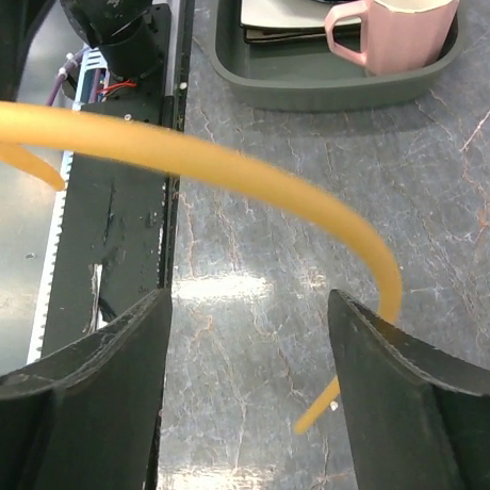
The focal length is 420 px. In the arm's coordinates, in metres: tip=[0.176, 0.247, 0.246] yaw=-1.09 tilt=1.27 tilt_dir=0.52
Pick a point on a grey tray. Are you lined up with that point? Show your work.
Grey tray: at (246, 64)
Going straight down, the gripper lands at: (285, 372)
Error right in the picture ≈ -0.035 m
Error up in the picture ≈ 0.349 m
Picture right, in the arm's axes = (cos(yaw), sin(yaw)) = (cos(-1.09), sin(-1.09)) = (0.462, -0.887)
Picture up, in the arm's axes = (-sin(yaw), cos(yaw)) = (0.887, 0.462)
Move = error right × picture right + error up × picture up = -0.035 × (0.462, -0.887) + 0.349 × (0.887, 0.462) = (0.293, 0.192) m
Target = tip + move = (0.176, 0.247) + (0.293, 0.192) = (0.469, 0.439) m
Distance to move = √(0.293² + 0.192²) = 0.350 m
Lined up (within 0.02 m)? 0.350 ≥ 0.02, so no
